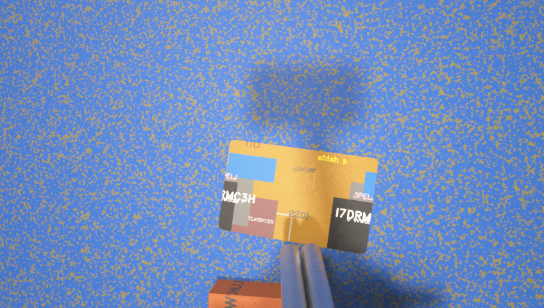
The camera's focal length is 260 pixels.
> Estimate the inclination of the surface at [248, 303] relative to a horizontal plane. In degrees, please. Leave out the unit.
0
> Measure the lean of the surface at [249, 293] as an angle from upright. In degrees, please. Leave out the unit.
2
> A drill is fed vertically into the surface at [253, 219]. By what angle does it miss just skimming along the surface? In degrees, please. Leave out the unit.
90
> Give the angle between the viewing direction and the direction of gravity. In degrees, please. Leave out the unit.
7
